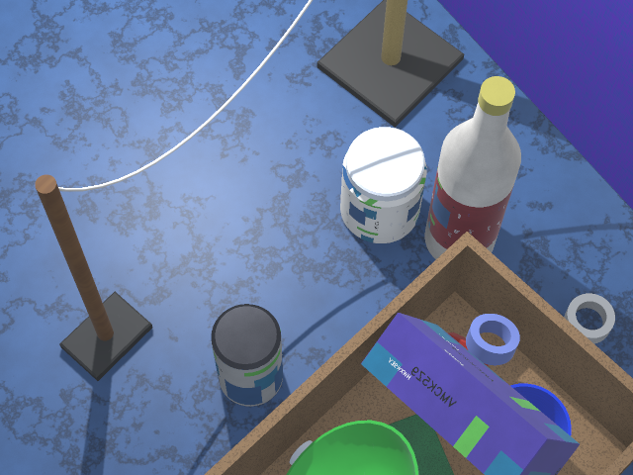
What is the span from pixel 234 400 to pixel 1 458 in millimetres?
239

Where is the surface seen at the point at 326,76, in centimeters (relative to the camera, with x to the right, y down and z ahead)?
(1.2, -18.4, 146.8)

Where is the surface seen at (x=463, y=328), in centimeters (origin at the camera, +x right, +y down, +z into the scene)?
(15.3, 9.4, 133.7)

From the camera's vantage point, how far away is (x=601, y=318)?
134.6 cm

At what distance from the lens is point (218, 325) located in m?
1.210

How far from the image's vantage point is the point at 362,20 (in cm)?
148.4

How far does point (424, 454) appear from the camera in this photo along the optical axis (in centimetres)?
124.4

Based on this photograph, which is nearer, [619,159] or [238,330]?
[238,330]

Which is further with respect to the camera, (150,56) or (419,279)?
(150,56)

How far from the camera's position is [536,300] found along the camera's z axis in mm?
1225

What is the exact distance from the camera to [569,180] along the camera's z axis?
1.415 meters

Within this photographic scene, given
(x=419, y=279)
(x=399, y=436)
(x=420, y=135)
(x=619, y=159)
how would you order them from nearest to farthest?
(x=399, y=436) < (x=419, y=279) < (x=420, y=135) < (x=619, y=159)

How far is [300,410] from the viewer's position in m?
1.206

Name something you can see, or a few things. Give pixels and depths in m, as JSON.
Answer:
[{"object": "jar", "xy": [383, 185], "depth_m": 1.282}, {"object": "box", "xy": [467, 401], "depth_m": 1.129}]

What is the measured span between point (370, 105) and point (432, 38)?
4.45 inches

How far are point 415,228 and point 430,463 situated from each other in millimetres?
273

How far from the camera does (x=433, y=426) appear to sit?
1141 millimetres

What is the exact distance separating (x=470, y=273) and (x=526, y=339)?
8.8 centimetres
